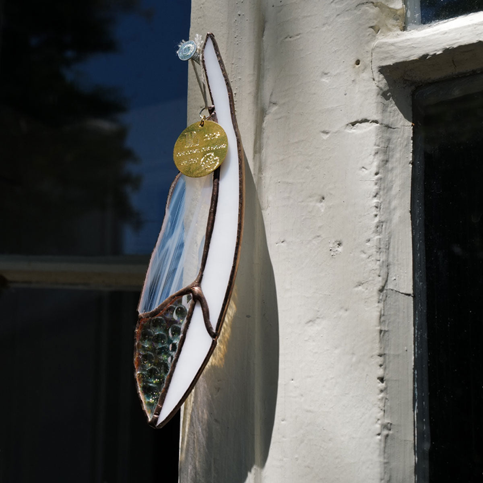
The gold metal disc measures 2.7 centimeters across.
The longest measurement of the stained glass ornament at 192,265 is around 16.8 centimeters.
Taking depth into account, the gold metal disc at 200,149 and the stained glass ornament at 192,265 are 5.1 centimeters apart.
Looking through the camera, the white opaque glass panel at 225,197 is about 37.5 centimeters away.
